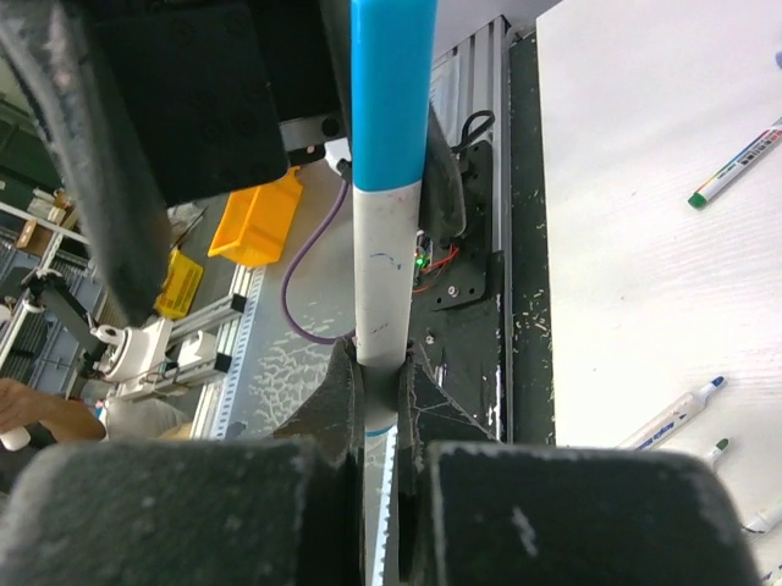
The pen near (761, 145) lies ahead of the gripper tips, along the gripper axis, by 20 cm.
Relative to the end effector, the pen near (761, 145) falls on the right.
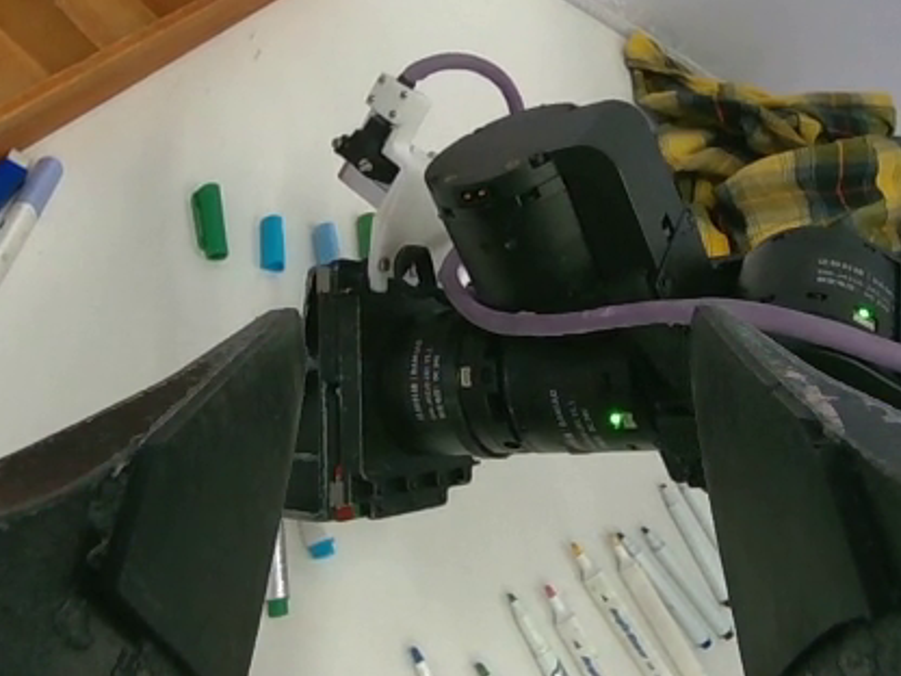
The blue cap near (5, 178) lies ahead of the gripper tips, along the gripper axis, by 17 cm.
Relative to the end effector, the blue cap near (5, 178) falls on the left.
